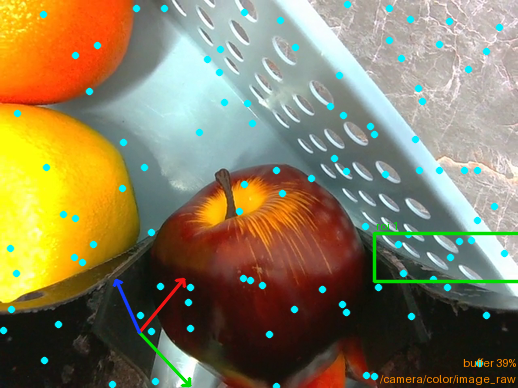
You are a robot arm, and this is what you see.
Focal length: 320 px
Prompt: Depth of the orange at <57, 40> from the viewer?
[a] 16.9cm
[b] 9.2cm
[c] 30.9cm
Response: b

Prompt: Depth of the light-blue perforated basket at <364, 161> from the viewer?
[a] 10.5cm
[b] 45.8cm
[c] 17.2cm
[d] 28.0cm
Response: a

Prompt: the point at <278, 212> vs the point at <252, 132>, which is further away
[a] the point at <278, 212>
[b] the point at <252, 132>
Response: b

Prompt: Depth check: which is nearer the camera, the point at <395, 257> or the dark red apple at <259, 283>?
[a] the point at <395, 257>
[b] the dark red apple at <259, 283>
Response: b

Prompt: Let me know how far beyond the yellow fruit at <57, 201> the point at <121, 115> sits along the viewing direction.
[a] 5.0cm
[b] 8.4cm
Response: a

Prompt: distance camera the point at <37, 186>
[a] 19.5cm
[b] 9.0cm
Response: b

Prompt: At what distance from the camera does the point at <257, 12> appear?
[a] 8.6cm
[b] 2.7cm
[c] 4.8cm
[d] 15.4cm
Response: a

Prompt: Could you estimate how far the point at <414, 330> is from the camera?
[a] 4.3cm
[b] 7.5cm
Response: b

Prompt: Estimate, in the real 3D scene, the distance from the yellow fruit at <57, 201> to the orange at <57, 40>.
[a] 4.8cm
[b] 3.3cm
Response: a

